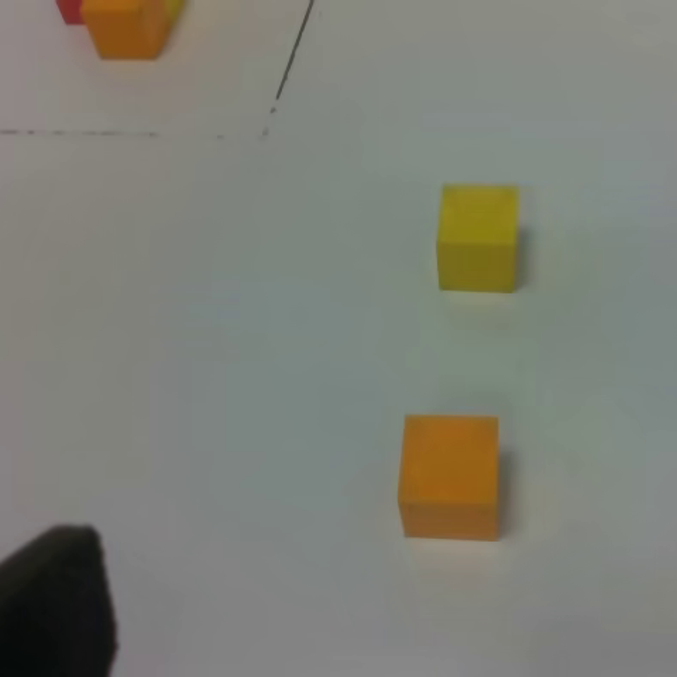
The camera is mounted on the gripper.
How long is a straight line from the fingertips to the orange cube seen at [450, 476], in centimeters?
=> Approximately 23.2 cm.
